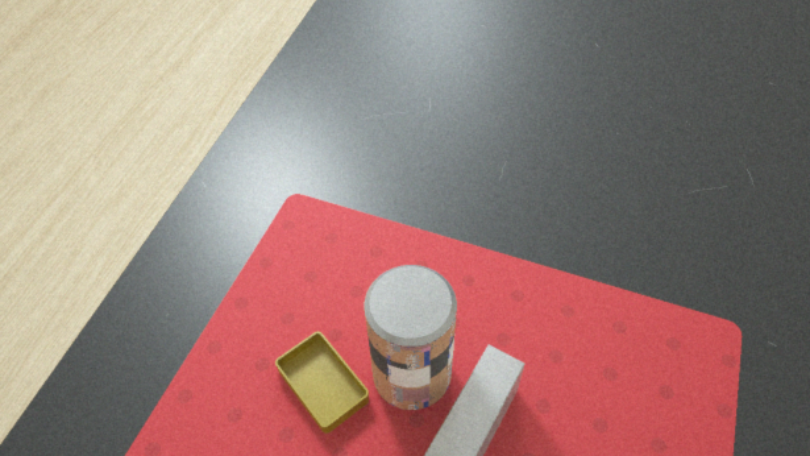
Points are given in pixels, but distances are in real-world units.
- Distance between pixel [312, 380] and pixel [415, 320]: 15cm
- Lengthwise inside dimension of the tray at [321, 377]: 7cm
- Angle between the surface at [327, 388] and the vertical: 90°
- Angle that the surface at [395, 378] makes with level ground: 90°
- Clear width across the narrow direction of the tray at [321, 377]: 4cm
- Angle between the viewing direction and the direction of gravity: 36°
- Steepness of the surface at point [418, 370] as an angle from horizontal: 90°
